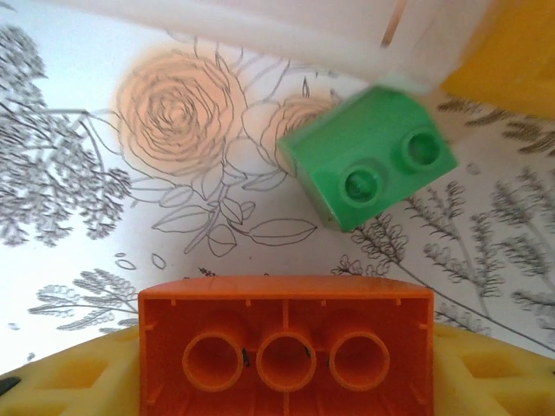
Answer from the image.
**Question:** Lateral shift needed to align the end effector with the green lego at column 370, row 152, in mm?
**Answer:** right by 19

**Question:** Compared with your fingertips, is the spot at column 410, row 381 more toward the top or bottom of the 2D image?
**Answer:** bottom

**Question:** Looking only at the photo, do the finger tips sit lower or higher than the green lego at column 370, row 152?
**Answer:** lower

